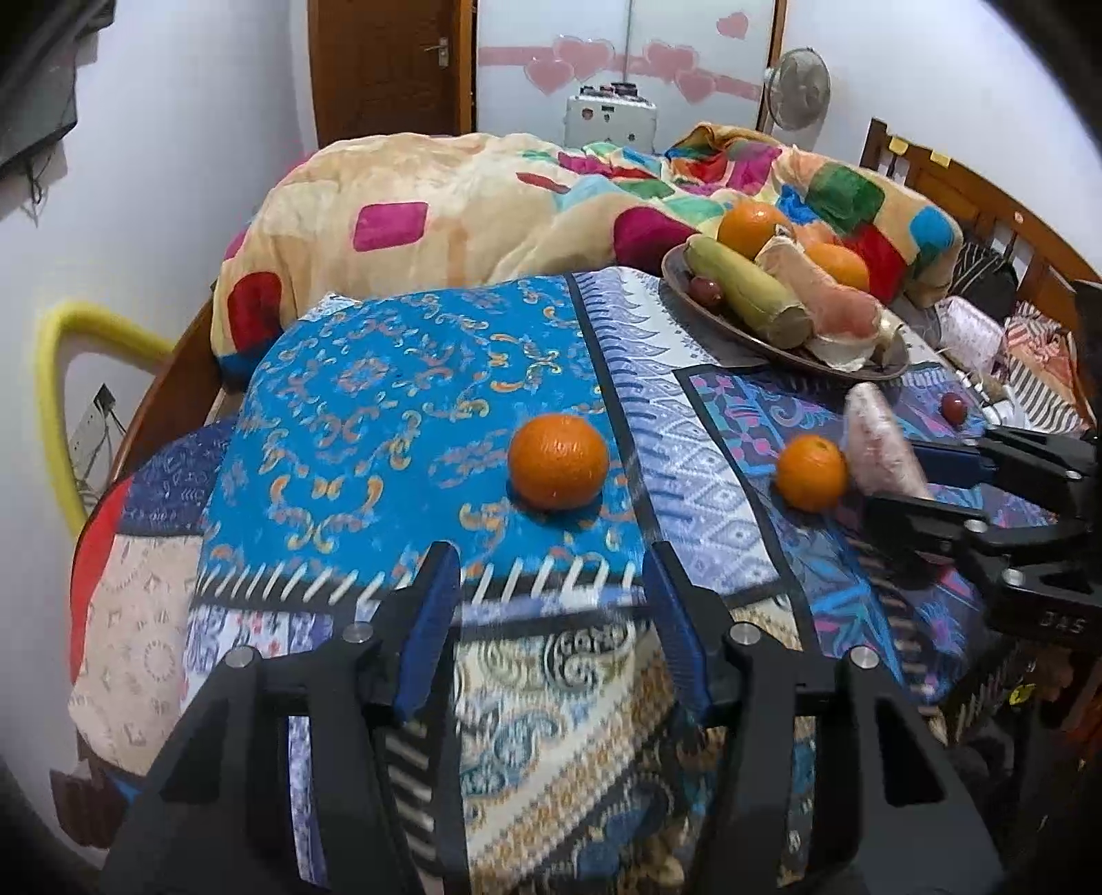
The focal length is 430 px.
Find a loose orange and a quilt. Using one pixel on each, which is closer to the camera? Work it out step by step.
Loose orange: pixel (558, 460), depth ≈ 14.1 cm
Quilt: pixel (448, 200), depth ≈ 45.4 cm
Depths: 14.1 < 45.4
Closer to the camera: loose orange
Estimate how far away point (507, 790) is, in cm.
8.8
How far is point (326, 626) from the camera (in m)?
0.116
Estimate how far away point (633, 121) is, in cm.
126.8
